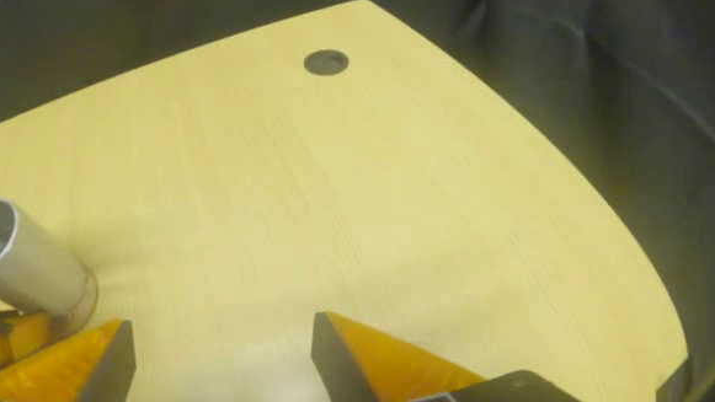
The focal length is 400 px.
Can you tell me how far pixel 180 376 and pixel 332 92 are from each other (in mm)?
354

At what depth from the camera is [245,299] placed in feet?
0.953

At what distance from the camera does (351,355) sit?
0.130 m

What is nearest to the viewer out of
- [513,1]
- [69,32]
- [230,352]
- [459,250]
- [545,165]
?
[230,352]

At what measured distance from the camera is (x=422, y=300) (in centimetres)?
29.2

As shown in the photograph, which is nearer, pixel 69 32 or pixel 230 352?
pixel 230 352

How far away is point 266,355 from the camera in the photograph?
0.865 feet

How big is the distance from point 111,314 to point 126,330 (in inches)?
7.01

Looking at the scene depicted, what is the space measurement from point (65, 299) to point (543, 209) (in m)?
0.407

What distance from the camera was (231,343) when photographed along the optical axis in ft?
0.878

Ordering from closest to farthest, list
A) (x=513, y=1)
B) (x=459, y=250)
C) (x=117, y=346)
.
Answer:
(x=117, y=346) → (x=459, y=250) → (x=513, y=1)

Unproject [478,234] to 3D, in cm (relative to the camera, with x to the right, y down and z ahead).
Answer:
(10.3, 3.3, 32.3)

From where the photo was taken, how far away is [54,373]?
87 millimetres

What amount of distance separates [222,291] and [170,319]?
0.048 metres

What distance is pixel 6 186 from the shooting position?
1.126ft

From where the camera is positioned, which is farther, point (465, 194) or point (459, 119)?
point (459, 119)

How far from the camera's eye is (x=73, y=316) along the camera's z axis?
0.249m

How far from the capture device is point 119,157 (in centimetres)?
37.7

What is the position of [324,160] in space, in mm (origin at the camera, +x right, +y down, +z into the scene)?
(-31, -43, 371)

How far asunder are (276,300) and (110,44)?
49.3cm

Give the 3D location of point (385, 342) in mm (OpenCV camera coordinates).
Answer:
(14, 58, 139)

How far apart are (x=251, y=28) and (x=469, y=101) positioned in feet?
1.212

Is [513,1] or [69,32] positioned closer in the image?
[69,32]
